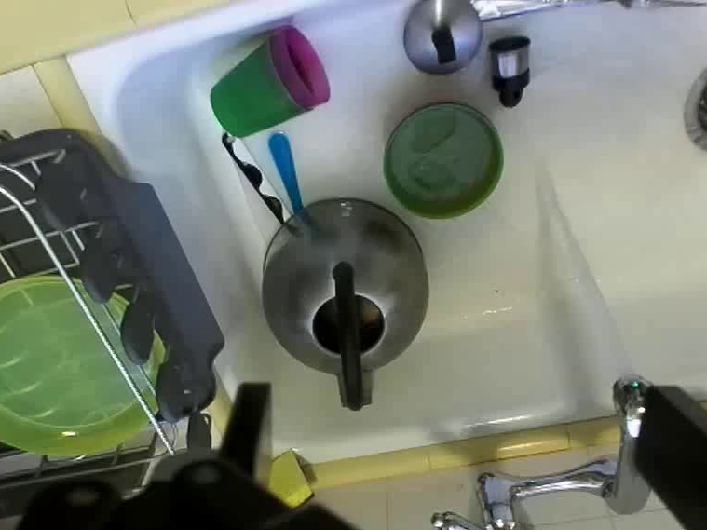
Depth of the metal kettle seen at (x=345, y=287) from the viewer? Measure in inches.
24.8 inches
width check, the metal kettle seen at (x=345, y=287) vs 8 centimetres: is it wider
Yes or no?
yes
